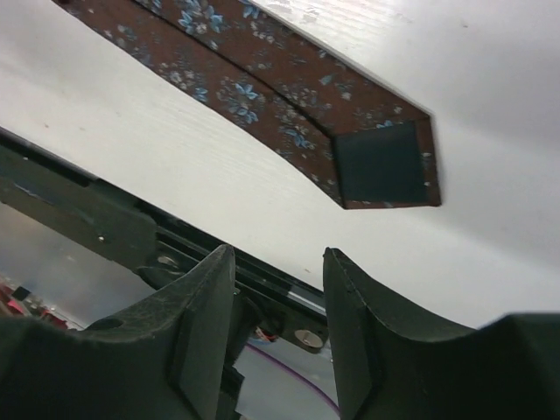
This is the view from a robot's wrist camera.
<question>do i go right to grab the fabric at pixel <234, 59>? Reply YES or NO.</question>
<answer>NO</answer>
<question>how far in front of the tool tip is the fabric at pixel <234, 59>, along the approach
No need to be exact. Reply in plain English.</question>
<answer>The fingertips would draw level with the fabric at pixel <234, 59> after a forward move of 116 mm.</answer>
